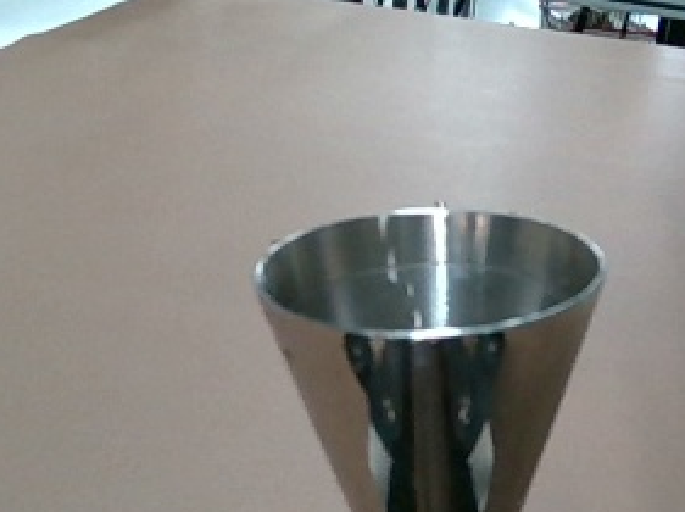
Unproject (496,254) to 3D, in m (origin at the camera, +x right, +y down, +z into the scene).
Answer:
(0.024, 0.000, 0.144)

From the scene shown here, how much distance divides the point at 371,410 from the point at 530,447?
0.023 meters

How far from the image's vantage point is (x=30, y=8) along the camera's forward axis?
1.052 meters

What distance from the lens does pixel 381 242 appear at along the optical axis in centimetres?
14.8

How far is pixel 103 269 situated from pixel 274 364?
0.124 meters

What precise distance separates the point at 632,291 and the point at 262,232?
21.0cm

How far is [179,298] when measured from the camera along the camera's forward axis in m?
0.475

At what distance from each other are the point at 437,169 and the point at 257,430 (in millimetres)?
325

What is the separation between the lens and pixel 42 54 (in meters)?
0.865

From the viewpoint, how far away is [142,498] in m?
0.341

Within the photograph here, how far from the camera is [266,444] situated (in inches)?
14.60

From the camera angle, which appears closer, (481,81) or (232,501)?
(232,501)

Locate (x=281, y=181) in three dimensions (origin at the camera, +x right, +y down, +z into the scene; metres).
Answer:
(-0.037, -0.047, 0.620)

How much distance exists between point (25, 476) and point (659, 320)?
0.984 feet

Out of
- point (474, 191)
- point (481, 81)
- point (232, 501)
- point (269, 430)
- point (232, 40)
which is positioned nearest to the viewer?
point (232, 501)

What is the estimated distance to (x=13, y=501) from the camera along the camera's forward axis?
34.0cm

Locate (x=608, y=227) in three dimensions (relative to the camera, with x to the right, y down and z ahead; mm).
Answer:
(167, -18, 578)

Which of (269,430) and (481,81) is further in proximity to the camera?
(481,81)

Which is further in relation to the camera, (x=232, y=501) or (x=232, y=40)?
(x=232, y=40)

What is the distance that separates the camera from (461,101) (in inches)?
32.20

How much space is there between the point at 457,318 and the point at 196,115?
61.5 centimetres

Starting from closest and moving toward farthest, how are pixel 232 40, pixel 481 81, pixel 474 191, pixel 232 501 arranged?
pixel 232 501 < pixel 474 191 < pixel 481 81 < pixel 232 40

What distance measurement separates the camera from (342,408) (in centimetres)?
11.9
